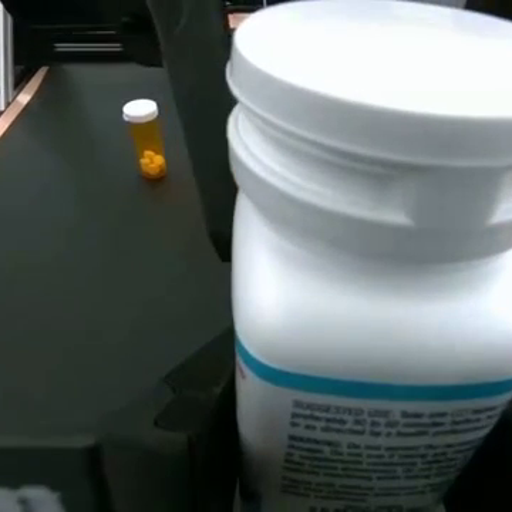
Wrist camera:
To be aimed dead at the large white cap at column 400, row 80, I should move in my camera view up.
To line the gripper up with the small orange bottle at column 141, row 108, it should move 121 millimetres left and 39 millimetres up.
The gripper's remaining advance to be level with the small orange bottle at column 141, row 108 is 284 millimetres.
